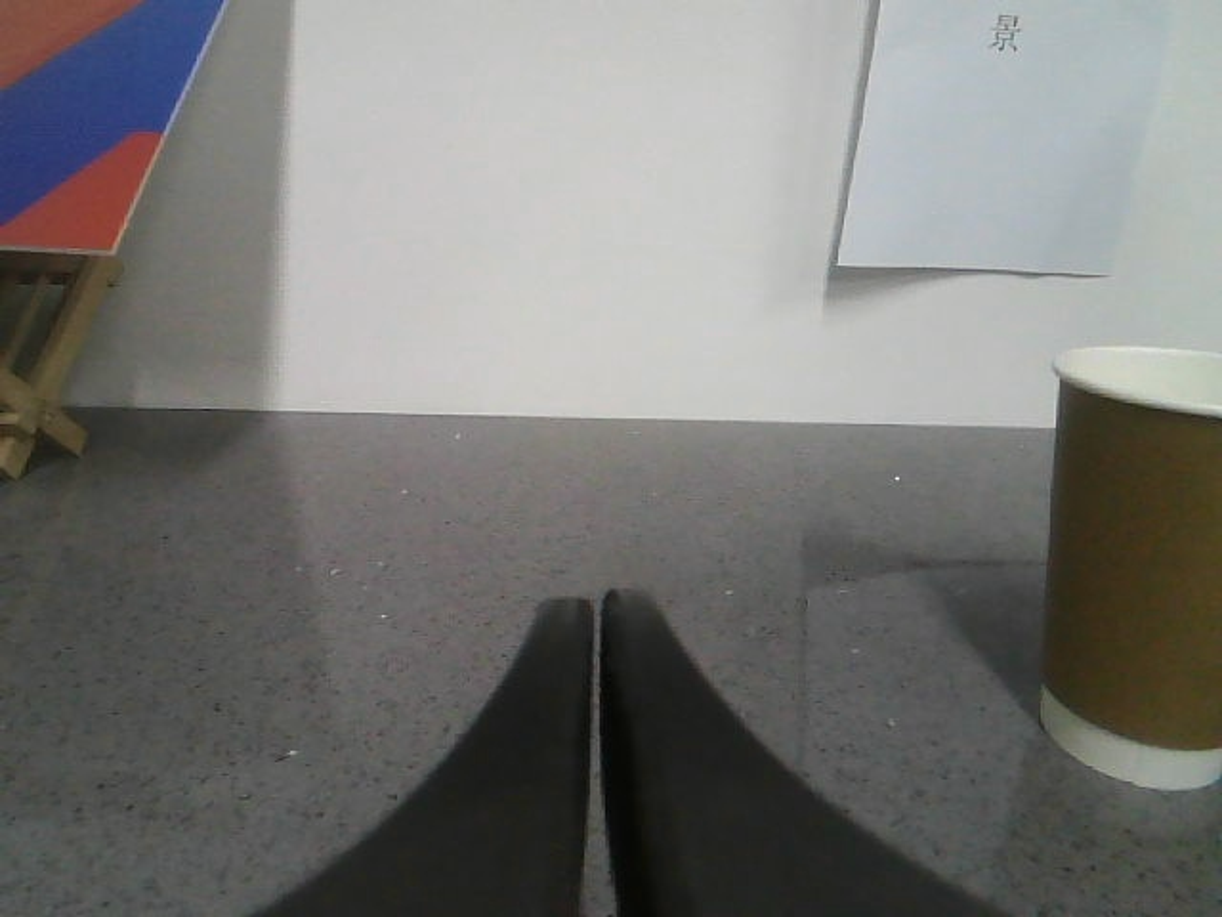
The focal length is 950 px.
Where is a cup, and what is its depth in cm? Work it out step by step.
Position in the image: (1135, 564)
Endpoints: (1130, 348), (1130, 782)
Span in pixels = 782 - 348 = 434 px
True span ≈ 14.8 cm
Distance from the camera = focal length · true span / span in pixels = 950 · 14.8 / 434 = 32.4 cm
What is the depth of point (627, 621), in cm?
10.6
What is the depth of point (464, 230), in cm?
66.5
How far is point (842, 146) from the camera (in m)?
0.647
